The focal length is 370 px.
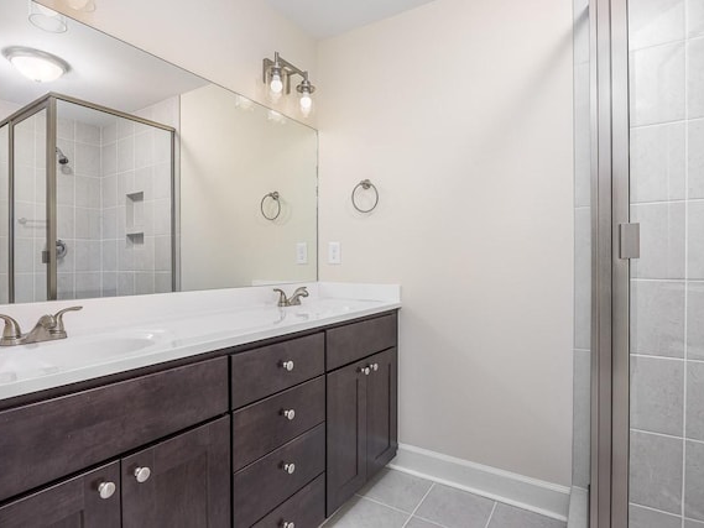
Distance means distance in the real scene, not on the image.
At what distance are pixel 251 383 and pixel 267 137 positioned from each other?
1323 mm

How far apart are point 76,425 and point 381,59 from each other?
2012 mm

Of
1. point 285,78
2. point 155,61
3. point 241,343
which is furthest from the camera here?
point 285,78

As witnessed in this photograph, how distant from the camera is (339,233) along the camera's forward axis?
2.15 meters

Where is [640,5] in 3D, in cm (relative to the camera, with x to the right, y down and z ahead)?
(87, -78, 110)

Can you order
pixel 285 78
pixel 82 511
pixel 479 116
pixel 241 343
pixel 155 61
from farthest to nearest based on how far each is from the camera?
1. pixel 285 78
2. pixel 479 116
3. pixel 155 61
4. pixel 241 343
5. pixel 82 511

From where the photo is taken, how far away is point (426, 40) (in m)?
1.86

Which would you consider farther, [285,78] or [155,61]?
[285,78]

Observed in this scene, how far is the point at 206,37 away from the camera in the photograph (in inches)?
64.8

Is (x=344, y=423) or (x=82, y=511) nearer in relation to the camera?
(x=82, y=511)

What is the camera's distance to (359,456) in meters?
1.60

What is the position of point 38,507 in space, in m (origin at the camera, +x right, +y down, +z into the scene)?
(-0.58, 0.45, 0.72)

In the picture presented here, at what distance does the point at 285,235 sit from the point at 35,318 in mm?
1116

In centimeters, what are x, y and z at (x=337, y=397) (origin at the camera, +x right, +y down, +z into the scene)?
(-6, 52, 147)

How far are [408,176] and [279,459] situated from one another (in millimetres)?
1392

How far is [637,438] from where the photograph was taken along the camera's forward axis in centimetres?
111

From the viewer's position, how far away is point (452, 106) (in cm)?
179

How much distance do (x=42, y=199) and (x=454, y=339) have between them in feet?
5.47

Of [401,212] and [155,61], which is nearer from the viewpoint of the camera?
[155,61]

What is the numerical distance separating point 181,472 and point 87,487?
0.21 metres

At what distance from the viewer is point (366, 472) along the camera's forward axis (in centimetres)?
163

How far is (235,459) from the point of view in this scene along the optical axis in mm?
1074

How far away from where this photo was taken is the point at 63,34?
1.21m
